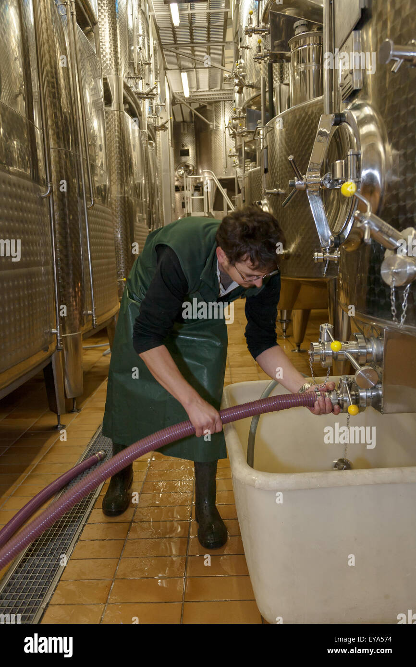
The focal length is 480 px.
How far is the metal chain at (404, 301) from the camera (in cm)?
94.5
